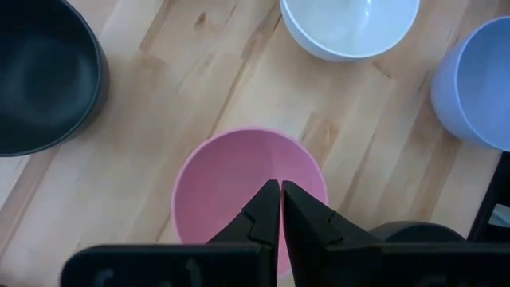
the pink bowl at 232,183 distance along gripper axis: 7.0 inches
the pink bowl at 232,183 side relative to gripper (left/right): Left
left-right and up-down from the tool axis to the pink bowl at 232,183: Left 1.6 inches; down 3.6 inches
